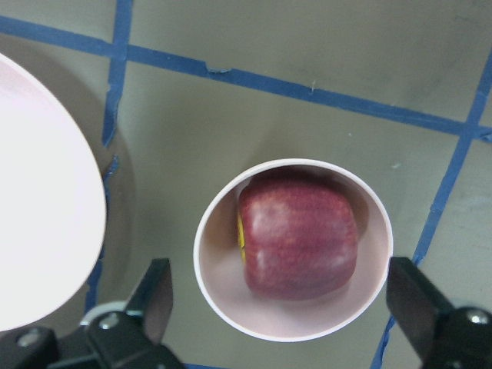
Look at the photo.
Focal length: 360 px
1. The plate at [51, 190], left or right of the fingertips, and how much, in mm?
148 mm left
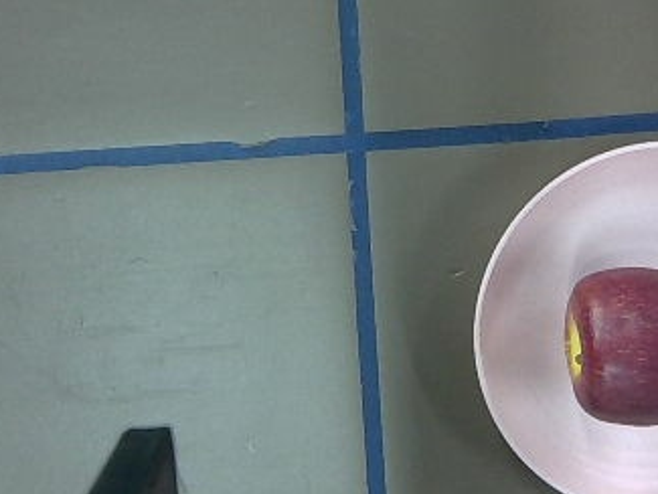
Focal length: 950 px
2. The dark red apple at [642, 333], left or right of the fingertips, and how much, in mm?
97 mm right
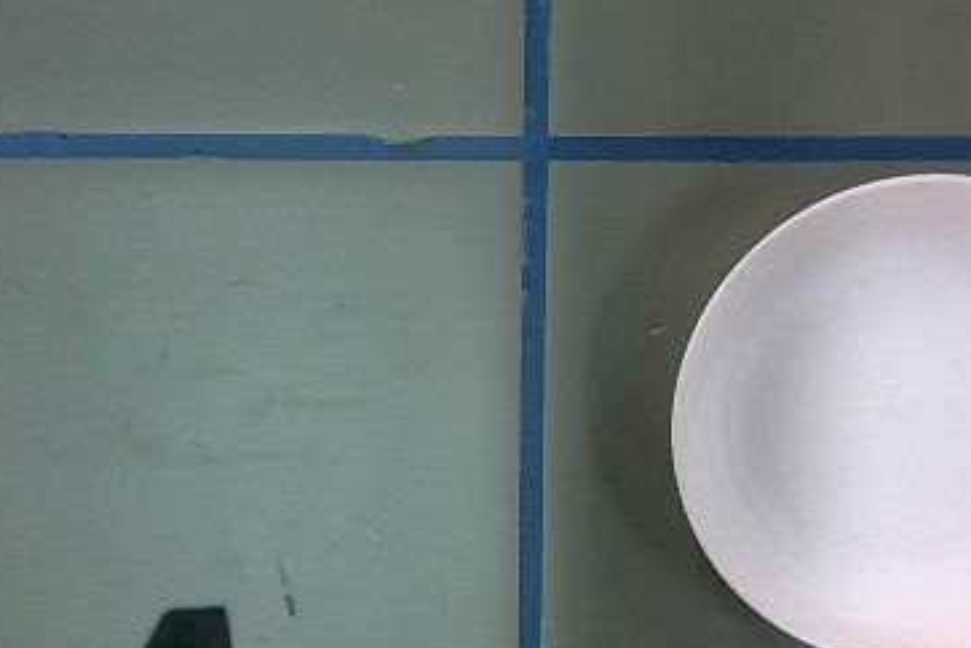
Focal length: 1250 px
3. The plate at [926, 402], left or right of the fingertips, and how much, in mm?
147 mm right
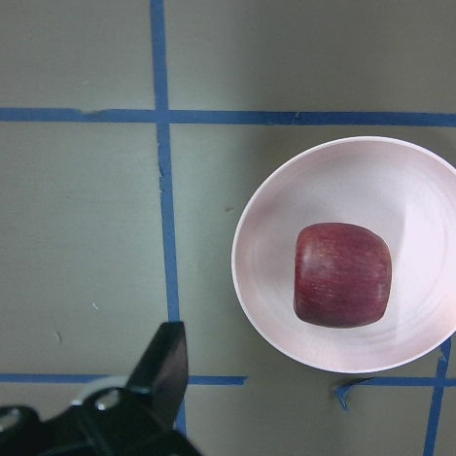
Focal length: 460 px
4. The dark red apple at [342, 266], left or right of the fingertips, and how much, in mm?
20 mm right
